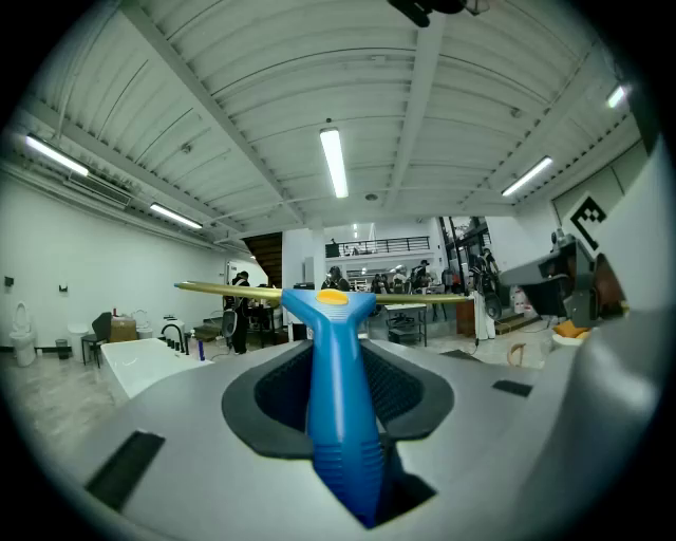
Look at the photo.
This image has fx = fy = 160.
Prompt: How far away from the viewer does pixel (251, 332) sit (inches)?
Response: Its depth is about 122.2 in.

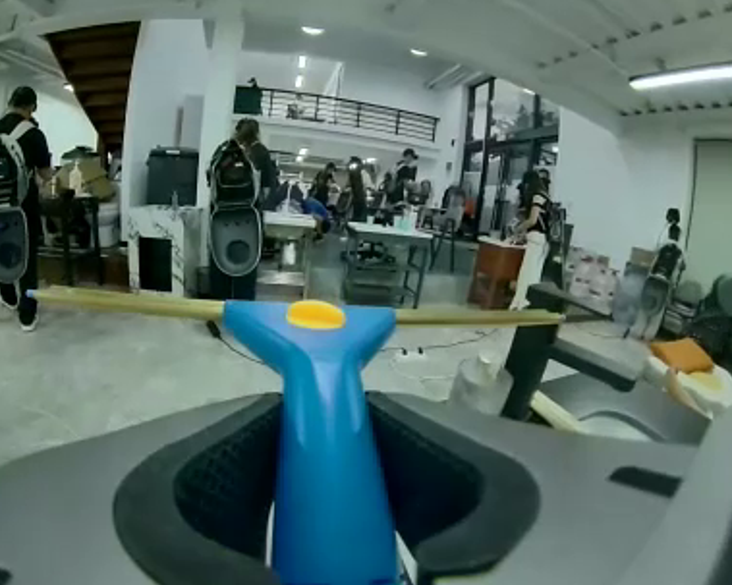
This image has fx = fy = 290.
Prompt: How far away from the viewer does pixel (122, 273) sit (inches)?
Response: Its depth is about 82.8 in.

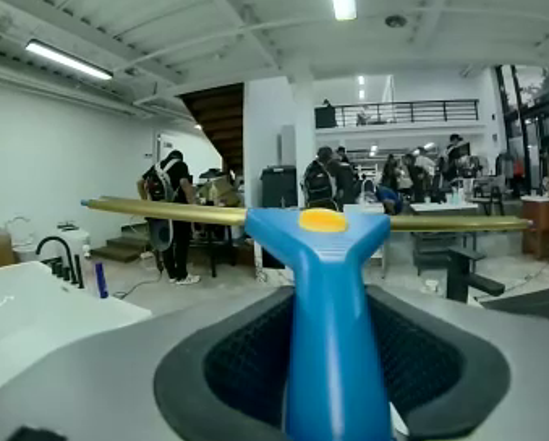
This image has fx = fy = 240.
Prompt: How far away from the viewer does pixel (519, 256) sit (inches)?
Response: Its depth is about 84.1 in.

